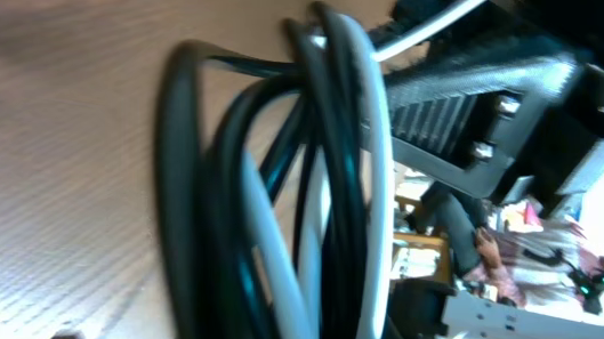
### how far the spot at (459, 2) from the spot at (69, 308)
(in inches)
10.9in

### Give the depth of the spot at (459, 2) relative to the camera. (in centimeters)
13.8cm

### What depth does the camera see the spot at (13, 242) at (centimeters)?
21.4cm

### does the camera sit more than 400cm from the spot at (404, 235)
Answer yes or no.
no

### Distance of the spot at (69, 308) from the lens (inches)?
9.5in

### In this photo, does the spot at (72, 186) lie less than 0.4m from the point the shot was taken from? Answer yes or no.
yes

